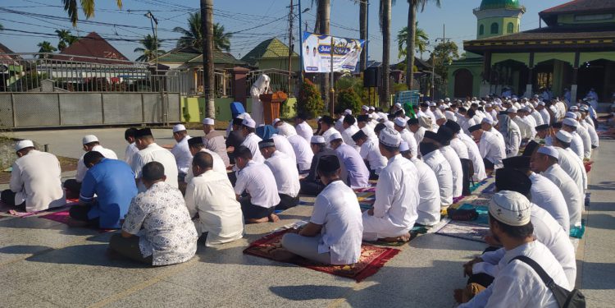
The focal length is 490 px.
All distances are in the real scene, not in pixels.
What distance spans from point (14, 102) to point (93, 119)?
2.54 metres

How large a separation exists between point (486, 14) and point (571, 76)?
12.9 meters

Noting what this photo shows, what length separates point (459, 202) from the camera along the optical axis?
7332 millimetres

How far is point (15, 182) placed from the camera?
628 centimetres

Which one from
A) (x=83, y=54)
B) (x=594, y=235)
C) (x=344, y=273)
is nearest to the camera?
(x=344, y=273)

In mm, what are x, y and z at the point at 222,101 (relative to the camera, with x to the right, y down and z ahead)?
(-3727, -2304, 21328)

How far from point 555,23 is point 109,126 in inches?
1155

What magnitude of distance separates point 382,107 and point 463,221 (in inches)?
673

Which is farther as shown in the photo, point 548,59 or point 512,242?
point 548,59

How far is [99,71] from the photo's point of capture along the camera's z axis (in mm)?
17547

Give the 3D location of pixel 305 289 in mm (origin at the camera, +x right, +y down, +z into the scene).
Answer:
(-17, 1152, 4137)

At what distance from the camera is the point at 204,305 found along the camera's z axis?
3.84 m

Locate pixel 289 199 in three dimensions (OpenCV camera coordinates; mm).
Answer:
(-254, 631, 6676)

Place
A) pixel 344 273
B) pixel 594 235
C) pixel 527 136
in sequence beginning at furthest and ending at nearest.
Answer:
1. pixel 527 136
2. pixel 594 235
3. pixel 344 273

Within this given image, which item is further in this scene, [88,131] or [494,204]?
[88,131]

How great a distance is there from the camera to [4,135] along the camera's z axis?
11953 millimetres

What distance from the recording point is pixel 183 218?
4.52 metres

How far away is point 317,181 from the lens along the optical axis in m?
7.78

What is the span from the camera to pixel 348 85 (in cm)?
2306

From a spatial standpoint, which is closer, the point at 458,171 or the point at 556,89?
the point at 458,171

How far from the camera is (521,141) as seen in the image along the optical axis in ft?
46.8

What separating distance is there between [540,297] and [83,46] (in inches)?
1411

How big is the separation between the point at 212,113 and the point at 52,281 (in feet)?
34.9
